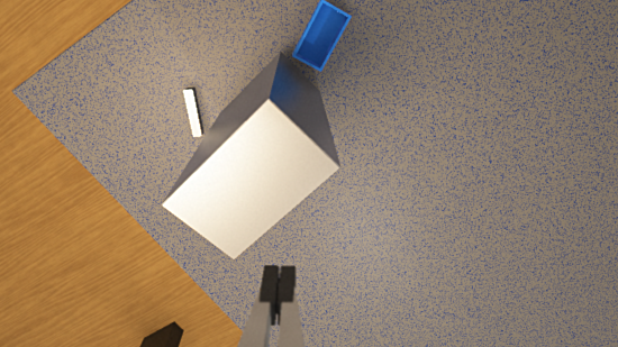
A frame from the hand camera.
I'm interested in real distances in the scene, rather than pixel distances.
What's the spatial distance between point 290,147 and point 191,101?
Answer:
about 25 cm
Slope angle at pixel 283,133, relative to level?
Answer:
about 0°
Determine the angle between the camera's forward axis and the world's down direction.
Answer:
about 27°
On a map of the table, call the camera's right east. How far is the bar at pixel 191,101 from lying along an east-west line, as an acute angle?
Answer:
about 85°
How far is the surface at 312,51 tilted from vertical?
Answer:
about 90°
